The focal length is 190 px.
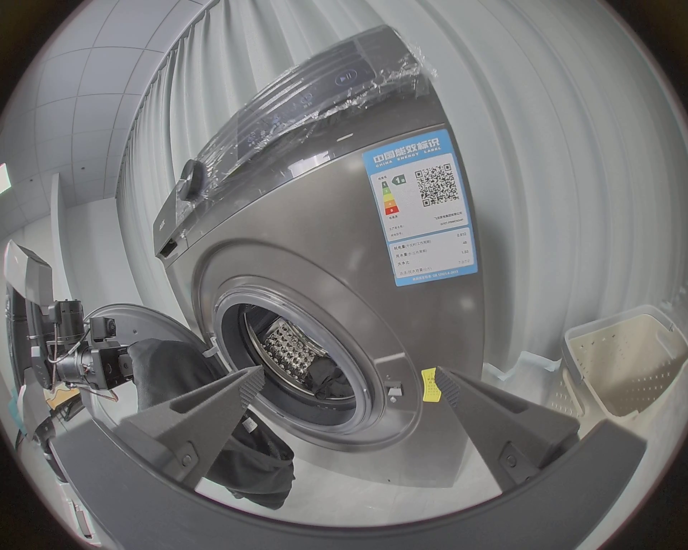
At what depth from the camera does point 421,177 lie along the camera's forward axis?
118 mm

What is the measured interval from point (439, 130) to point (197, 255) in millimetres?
345

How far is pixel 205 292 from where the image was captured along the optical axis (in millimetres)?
294

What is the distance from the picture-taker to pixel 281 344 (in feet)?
1.626

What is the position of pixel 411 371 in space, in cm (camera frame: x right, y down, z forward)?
(7.2, 10.3, 17.9)

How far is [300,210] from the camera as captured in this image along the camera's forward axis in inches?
6.32

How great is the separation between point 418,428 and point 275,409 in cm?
31.6

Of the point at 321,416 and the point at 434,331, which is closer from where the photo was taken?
the point at 434,331

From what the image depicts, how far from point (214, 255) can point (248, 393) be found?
22.8 cm

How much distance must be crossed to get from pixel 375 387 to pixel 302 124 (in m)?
0.288

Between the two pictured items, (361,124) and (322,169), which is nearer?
(361,124)

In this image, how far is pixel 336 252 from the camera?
0.163 metres

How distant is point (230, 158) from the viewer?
6.44 inches

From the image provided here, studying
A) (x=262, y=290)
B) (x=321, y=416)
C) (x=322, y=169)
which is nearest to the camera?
(x=322, y=169)

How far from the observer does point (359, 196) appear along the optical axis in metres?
0.139

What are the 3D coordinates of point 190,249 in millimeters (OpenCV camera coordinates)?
(-255, -42, 254)

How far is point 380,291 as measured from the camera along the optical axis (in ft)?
0.527
